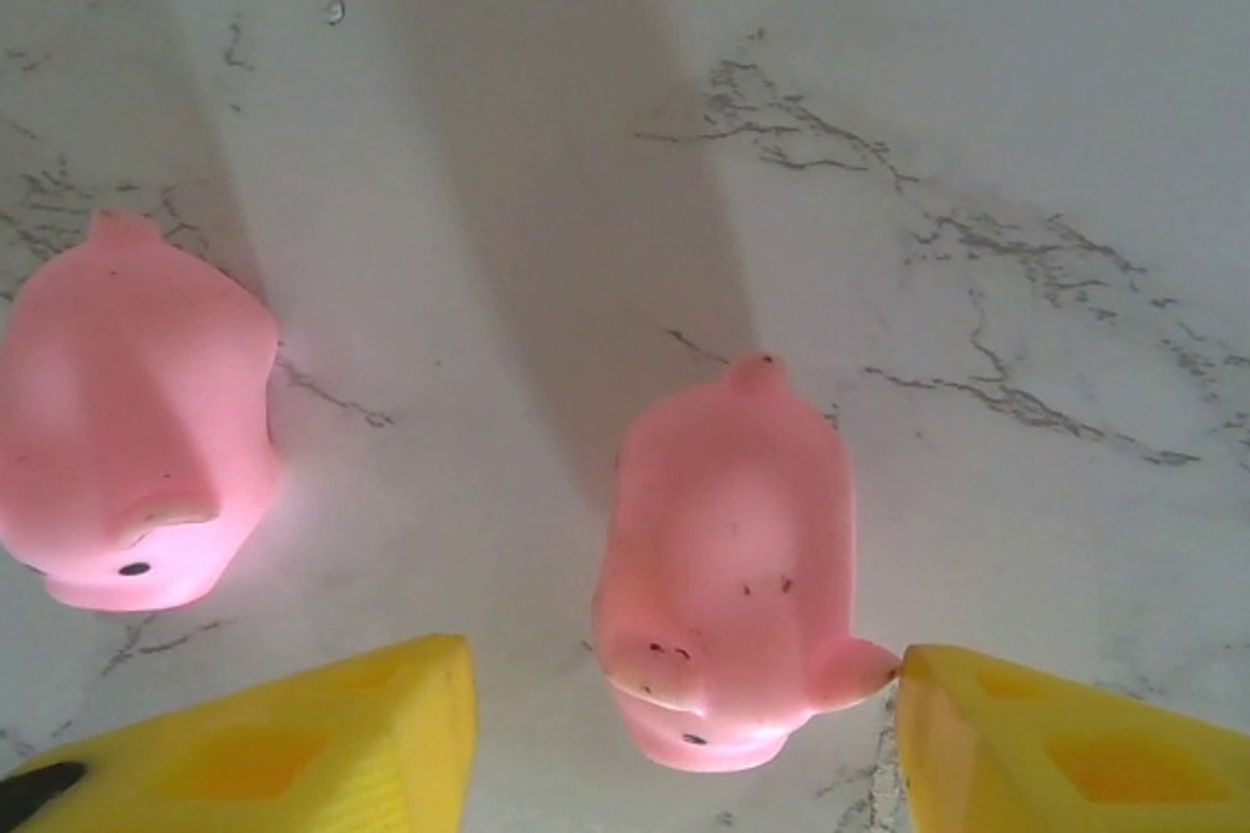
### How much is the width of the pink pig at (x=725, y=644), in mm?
about 31 mm

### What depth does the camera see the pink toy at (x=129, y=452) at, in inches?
about 3.8 in

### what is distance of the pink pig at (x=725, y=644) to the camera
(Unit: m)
about 0.094 m

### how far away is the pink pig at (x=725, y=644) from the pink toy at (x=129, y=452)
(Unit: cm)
about 7.1 cm

